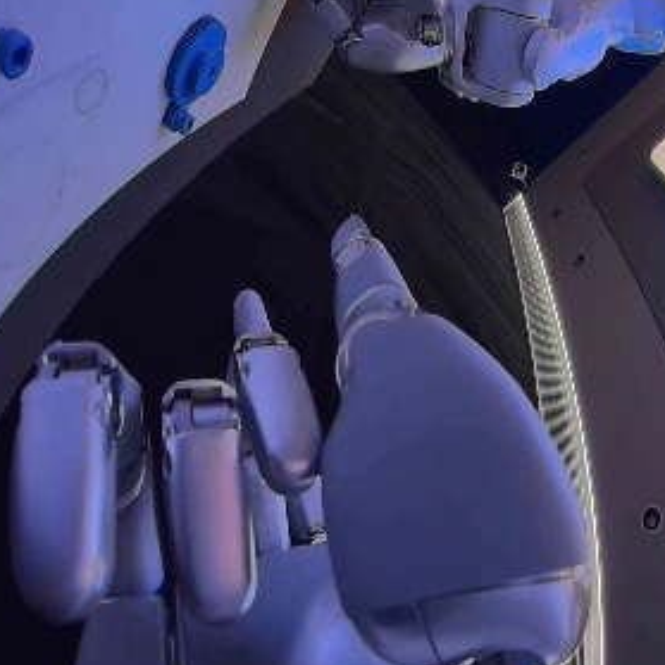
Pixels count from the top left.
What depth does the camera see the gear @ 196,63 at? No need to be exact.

About 8 in.

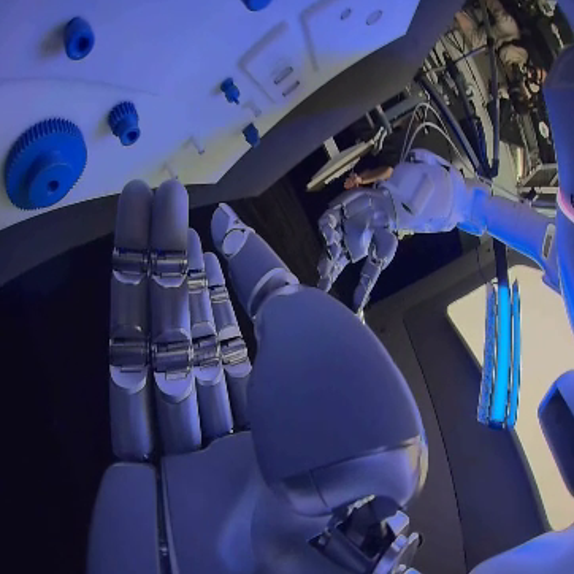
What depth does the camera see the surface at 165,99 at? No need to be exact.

About 5 in.

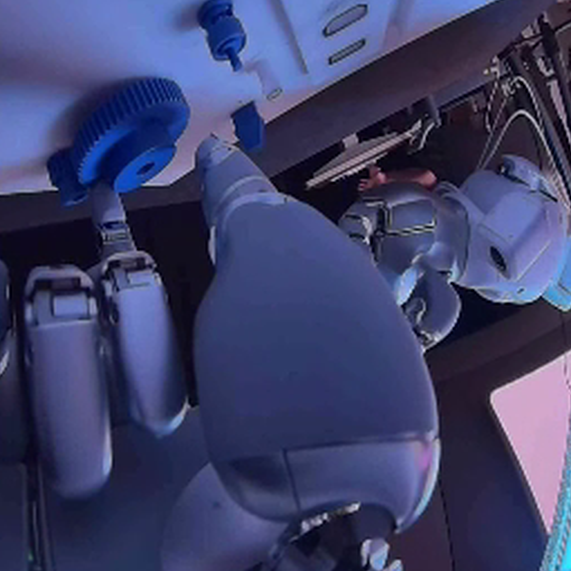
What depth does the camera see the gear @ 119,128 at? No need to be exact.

About 4 in.

